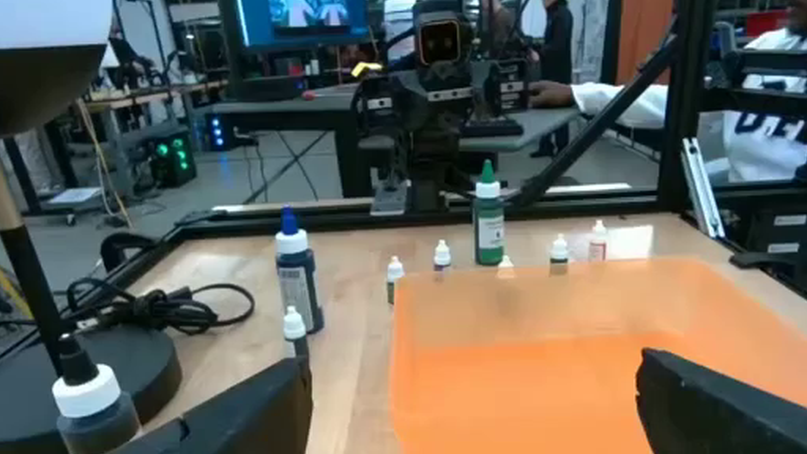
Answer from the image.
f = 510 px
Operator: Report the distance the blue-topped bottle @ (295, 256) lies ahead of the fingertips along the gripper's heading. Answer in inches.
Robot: Approx. 13.0 inches
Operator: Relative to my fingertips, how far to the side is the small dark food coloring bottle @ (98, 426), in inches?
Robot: 6.6 inches left
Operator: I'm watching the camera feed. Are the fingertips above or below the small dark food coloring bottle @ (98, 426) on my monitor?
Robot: Above
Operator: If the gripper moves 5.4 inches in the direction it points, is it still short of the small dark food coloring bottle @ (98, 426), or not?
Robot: No
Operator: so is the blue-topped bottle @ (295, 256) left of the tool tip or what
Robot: Yes
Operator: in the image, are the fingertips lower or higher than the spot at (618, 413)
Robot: Higher
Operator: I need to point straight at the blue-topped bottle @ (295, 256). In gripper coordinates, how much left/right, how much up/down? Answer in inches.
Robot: 4.9 inches left / 3.2 inches down
